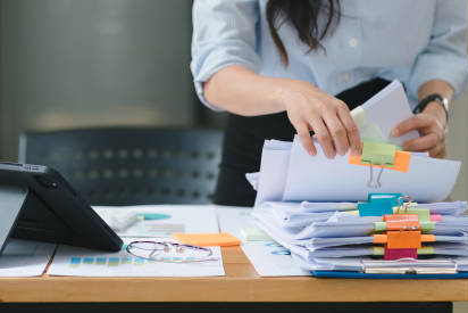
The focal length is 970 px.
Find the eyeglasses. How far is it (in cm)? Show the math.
Location: (169, 252)
Opposite edges: (126, 248), (217, 257)
Size in the image = sqrt((217 - 126)^2 + (257 - 248)^2) = 91 px
True size ≈ 11.8 cm
Depth = focal length * true size / size in the image = 970 * 11.8 / 91 = 125.8 cm
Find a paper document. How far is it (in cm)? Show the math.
Location: (357, 178)
Opposite edges: (261, 173), (454, 180)
Size in the image = sqrt((454 - 261)^2 + (180 - 173)^2) = 193 px
True size ≈ 25.6 cm
Depth = focal length * true size / size in the image = 970 * 25.6 / 193 = 128.7 cm
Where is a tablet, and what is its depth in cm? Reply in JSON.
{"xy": [0, 211], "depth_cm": 118.8}
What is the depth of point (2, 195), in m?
1.196
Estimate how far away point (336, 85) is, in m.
1.715
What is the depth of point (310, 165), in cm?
127.0
